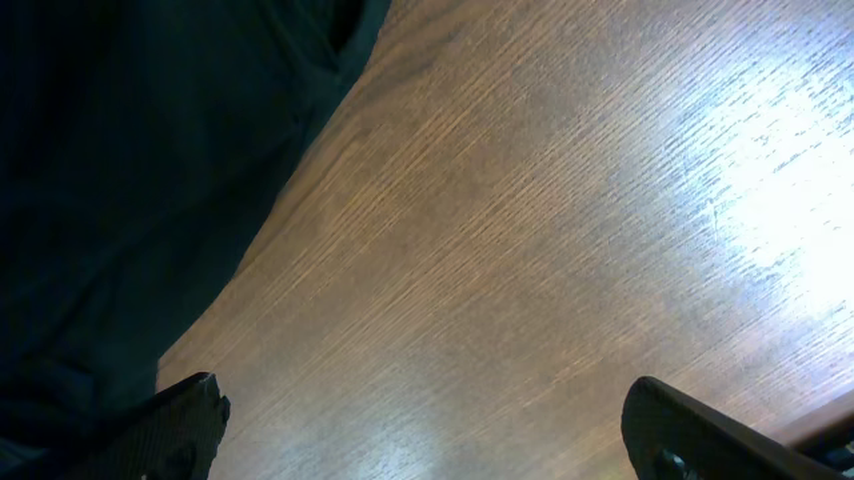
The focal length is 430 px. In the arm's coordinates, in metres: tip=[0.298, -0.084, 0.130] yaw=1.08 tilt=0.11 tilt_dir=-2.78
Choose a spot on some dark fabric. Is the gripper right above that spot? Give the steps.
Dark fabric: pixel (170, 95)
Going straight down, the gripper lands at: (446, 210)
Offset right in the picture ≈ -0.135 m
Offset up in the picture ≈ 0.058 m
Picture right, in the arm's axes = (cos(yaw), sin(yaw)) = (cos(1.08), sin(1.08)) = (0.471, 0.882)
Picture up, in the arm's axes = (-sin(yaw), cos(yaw)) = (-0.882, 0.471)
Move = offset right · picture right + offset up · picture up = -0.135 · (0.471, 0.882) + 0.058 · (-0.882, 0.471) = (-0.115, -0.092) m
New position = tip + move = (0.298, -0.084) + (-0.115, -0.092) = (0.183, -0.176) m
Distance to move = √((-0.115)² + (-0.092)²) = 0.147 m
Lined up (within 0.02 m)? 0.147 ≥ 0.02, so no
